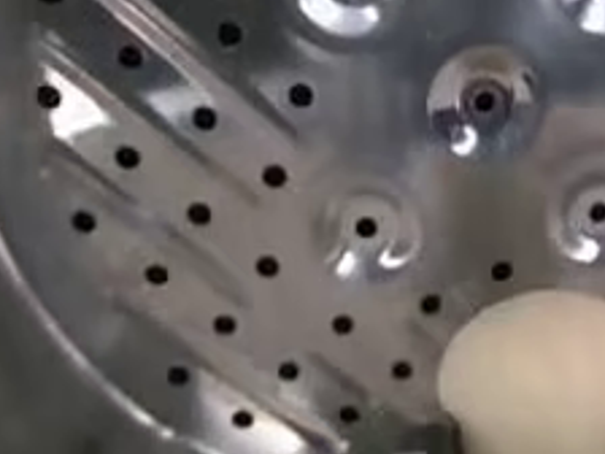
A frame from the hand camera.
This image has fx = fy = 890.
What's the length of the vector from the perforated tray at column 463, row 98 to the spot at pixel column 49, row 417, in metres? Answer: 0.144 m
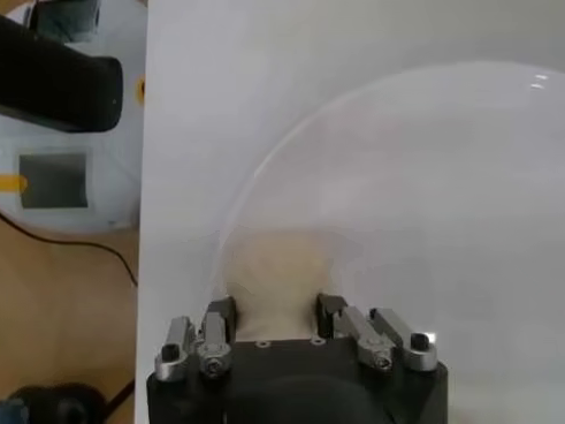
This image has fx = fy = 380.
What's the length of the vector from the spot at pixel column 250, row 150 to the spot at pixel column 413, row 58, in metres? Answer: 0.132 m
